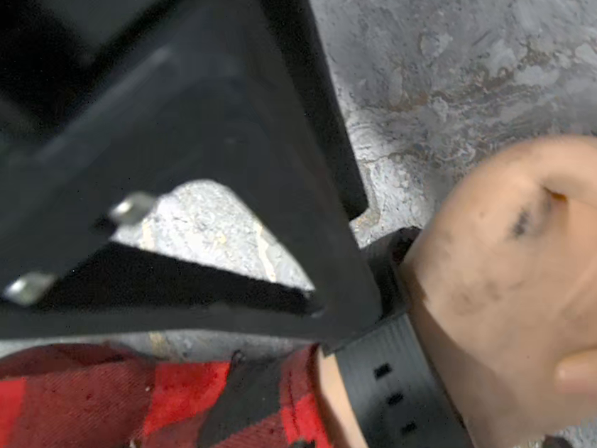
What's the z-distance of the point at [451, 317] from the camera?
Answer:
That's 118 mm.
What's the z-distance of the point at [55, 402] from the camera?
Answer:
That's 175 mm.
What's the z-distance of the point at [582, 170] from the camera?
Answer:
That's 97 mm.
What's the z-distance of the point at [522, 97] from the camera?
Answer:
That's 175 mm.
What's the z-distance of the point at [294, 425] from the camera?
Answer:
That's 140 mm.
